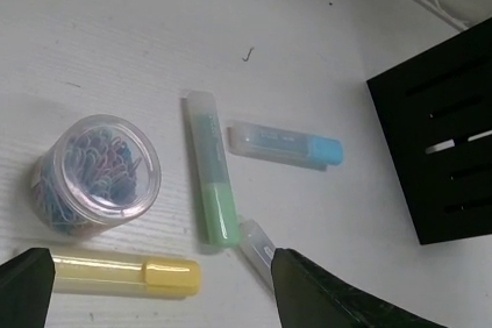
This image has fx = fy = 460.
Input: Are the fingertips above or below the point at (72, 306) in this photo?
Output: Above
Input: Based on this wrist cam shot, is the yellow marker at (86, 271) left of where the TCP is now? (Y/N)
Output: Y
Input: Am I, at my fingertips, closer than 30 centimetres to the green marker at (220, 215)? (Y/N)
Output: Y
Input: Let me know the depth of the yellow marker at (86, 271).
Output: 26.4 centimetres
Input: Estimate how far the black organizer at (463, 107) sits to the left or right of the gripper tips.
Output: Right: 27.3 centimetres
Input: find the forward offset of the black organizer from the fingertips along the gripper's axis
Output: 25.6 centimetres
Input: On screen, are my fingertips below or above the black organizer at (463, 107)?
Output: Below
